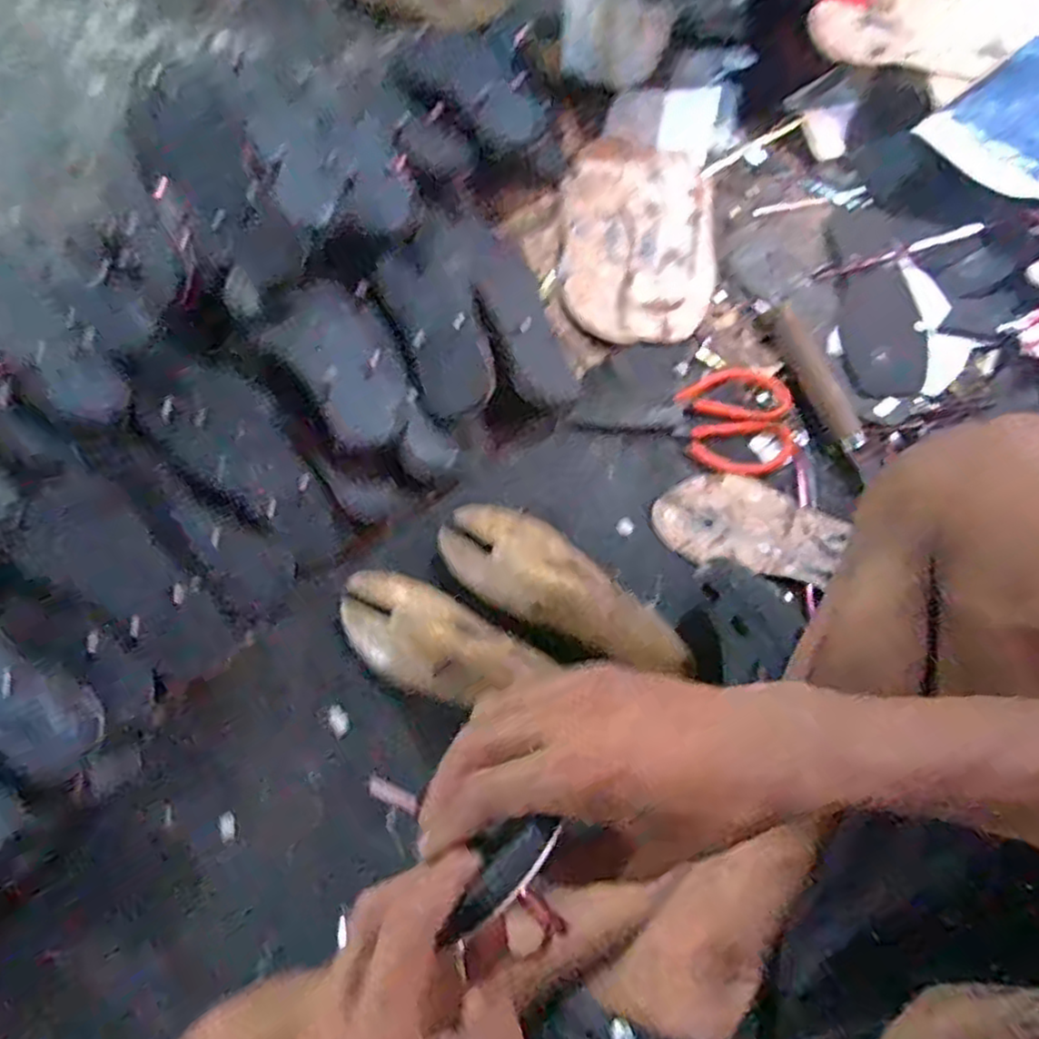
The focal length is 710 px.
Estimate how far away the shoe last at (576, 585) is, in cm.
59.2
